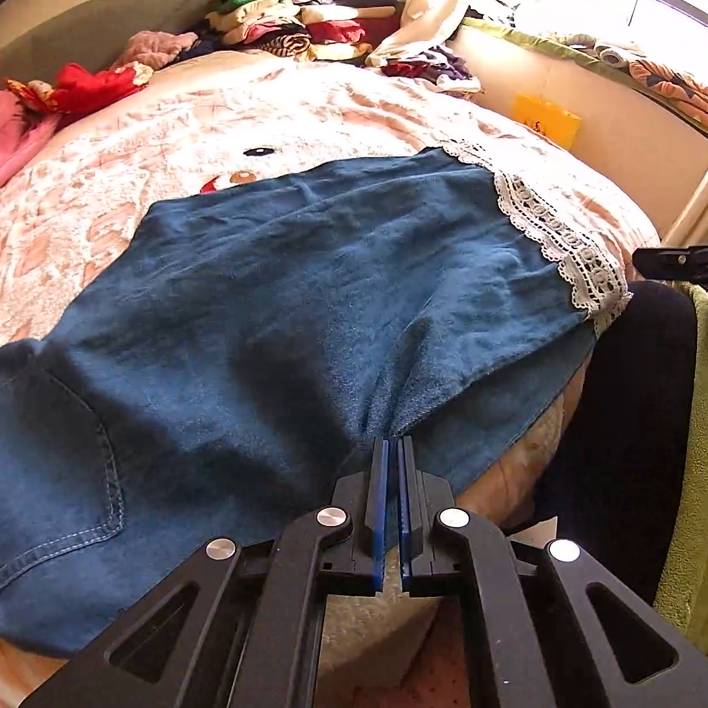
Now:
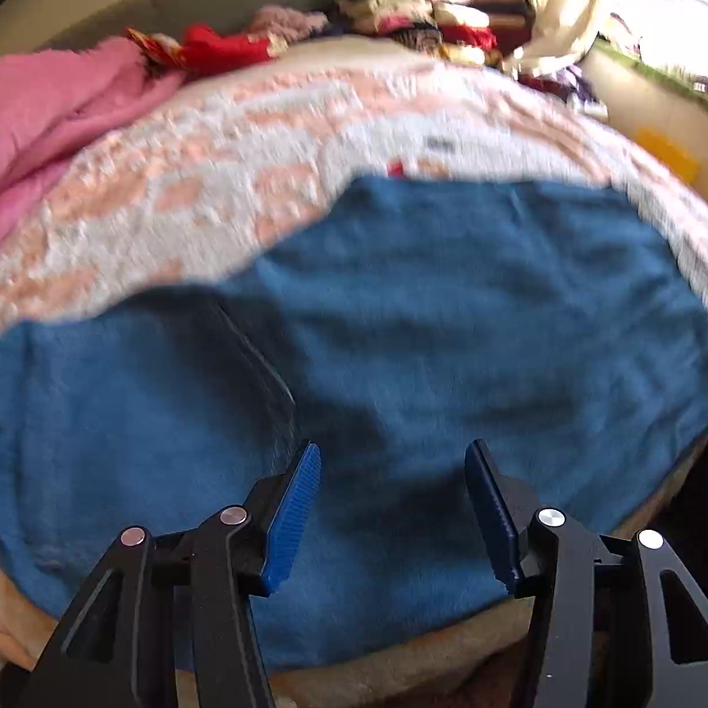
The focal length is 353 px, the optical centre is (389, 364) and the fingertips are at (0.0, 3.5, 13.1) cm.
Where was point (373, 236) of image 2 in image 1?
[160, 262]
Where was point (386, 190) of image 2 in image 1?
[175, 213]
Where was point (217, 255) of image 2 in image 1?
[53, 308]
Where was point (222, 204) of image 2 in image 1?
[61, 257]
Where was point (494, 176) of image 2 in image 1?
[300, 170]
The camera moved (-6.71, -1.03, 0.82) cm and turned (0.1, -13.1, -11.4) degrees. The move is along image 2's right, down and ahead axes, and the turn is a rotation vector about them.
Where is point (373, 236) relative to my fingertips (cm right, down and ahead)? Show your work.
Same point in image 1: (160, 262)
Lens distortion: too large to triangulate
Depth by eye ~ 17.6 cm
Right of the camera ~ -0.8 cm
Down from the camera ~ -6.7 cm
Offset = (right, down, depth) - fingertips = (-0.8, -6.7, 17.6) - (0.0, 3.5, 13.1) = (-0.8, -10.2, 4.5) cm
Between the fingers? no
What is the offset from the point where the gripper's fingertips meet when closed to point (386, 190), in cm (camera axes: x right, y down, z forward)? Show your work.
Same point in image 1: (175, 213)
Lens distortion: too large to triangulate
Depth by eye ~ 19.1 cm
Right of the camera ~ -0.1 cm
Down from the camera ~ -10.3 cm
Offset = (right, down, depth) - fingertips = (-0.1, -10.3, 19.1) - (0.0, 3.5, 13.1) = (-0.1, -13.8, 6.0) cm
Between the fingers? no
